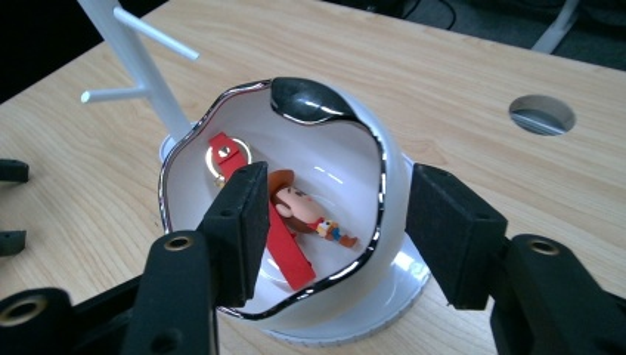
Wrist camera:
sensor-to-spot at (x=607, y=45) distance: 1218 mm.
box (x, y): Can't see any box.
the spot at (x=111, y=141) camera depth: 339 mm.
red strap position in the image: (x=285, y=247)
